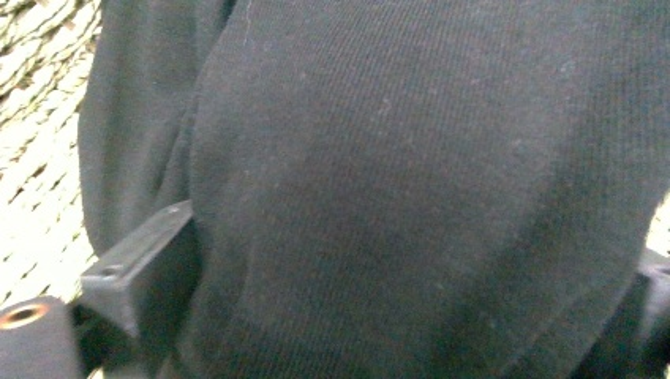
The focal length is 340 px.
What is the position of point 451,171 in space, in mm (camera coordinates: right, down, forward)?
(17, -3, 51)

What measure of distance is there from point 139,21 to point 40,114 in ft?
0.194

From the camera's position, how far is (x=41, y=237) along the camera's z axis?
113 mm

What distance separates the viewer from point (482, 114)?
5.2 centimetres

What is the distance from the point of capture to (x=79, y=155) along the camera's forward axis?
0.098m

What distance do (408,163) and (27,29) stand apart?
123 mm

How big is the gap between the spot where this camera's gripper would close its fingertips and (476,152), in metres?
0.064

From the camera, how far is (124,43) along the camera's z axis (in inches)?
3.77

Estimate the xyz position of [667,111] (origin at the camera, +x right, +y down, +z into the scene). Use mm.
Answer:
(47, -11, 48)

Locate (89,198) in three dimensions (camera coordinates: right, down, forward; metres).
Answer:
(-0.066, 0.002, 0.092)

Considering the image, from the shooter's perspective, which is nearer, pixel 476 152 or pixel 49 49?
pixel 476 152

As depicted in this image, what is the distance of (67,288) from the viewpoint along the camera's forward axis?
11.0cm

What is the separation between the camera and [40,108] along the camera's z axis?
0.390 ft

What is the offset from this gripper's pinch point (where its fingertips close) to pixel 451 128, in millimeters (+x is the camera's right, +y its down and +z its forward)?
(9, -16, -61)

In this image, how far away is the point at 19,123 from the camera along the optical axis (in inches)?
4.60

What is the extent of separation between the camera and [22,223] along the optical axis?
11.4 centimetres

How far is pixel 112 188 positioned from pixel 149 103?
2.5 cm

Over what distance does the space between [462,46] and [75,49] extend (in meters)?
0.128

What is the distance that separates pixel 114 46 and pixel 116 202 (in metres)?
0.045

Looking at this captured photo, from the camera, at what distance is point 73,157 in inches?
4.65
